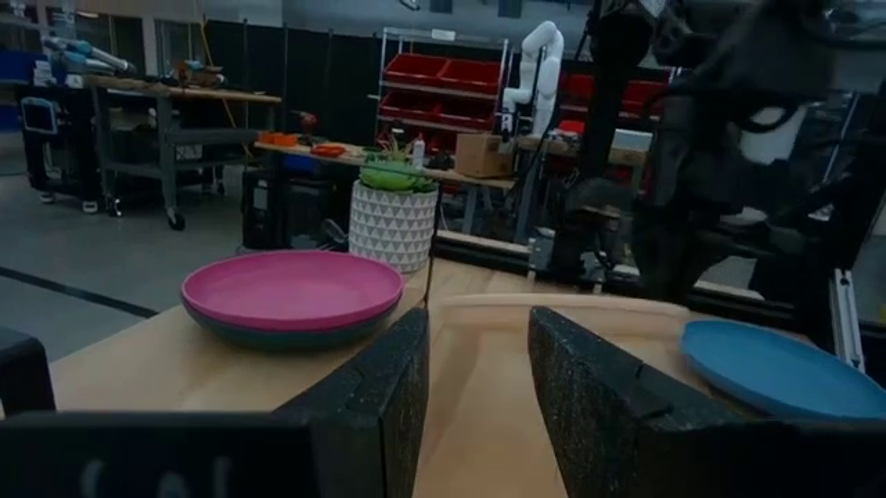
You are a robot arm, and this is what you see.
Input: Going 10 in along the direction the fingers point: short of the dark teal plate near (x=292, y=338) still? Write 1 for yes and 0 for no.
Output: 0
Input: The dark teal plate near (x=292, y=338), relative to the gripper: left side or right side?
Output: left
